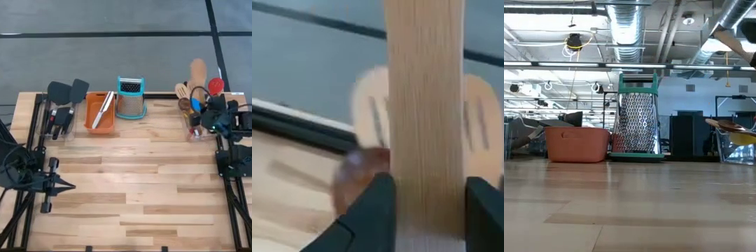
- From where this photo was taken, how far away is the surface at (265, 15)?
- The surface at (265, 15) is at a depth of 2.158 metres.
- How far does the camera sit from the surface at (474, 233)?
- Seen from the camera, the surface at (474, 233) lies at a depth of 0.086 metres.
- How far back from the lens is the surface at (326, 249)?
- The distance from the camera to the surface at (326, 249) comes out to 0.065 metres.
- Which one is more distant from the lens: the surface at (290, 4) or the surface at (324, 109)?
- Comparing how far the surface at (290, 4) and the surface at (324, 109) are from the camera, the farther is the surface at (290, 4).
